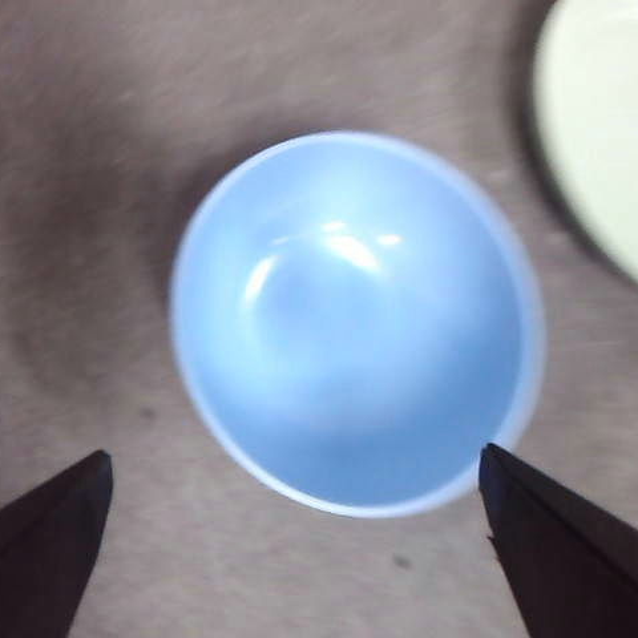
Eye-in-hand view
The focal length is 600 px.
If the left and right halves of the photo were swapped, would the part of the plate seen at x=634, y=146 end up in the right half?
No.
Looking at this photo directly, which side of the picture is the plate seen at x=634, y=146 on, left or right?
Right.
